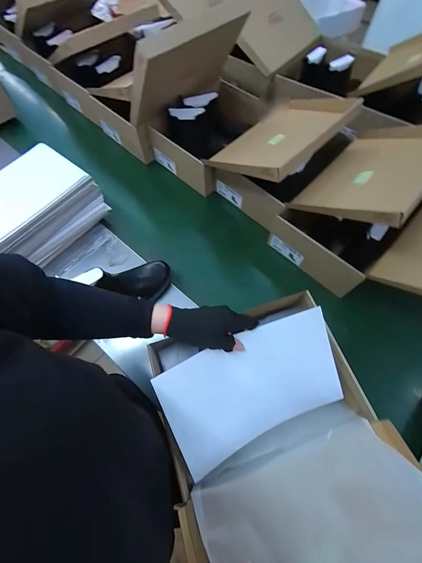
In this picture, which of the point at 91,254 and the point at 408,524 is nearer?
the point at 408,524

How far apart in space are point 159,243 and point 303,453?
25.28 inches

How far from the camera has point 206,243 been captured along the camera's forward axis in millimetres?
815

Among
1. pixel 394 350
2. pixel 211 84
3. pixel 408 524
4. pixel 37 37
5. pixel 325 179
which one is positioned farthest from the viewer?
pixel 37 37

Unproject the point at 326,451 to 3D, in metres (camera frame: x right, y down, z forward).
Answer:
(0.182, 0.268, 0.408)

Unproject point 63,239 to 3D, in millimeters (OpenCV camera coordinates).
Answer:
(-396, -113, 696)

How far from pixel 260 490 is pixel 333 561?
109 mm

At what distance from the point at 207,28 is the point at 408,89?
0.777 meters

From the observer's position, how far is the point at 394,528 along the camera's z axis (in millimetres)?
323

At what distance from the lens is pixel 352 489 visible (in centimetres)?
36.6

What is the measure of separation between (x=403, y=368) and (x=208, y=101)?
90.8 centimetres

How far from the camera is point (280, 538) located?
13.83 inches

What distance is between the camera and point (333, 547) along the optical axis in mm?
334

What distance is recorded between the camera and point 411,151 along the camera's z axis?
0.643m

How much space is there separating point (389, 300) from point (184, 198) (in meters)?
0.648

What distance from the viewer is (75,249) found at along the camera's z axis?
0.717 m

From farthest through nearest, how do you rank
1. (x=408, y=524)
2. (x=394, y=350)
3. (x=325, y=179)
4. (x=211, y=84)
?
(x=211, y=84), (x=325, y=179), (x=394, y=350), (x=408, y=524)

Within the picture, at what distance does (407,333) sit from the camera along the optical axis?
0.619 meters

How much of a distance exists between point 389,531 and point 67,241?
33.00 inches

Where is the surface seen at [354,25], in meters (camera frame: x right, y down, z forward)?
(0.796, -1.421, 1.434)

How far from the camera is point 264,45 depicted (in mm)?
973

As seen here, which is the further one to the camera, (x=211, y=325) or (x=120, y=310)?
(x=211, y=325)

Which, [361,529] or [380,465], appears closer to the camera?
[361,529]
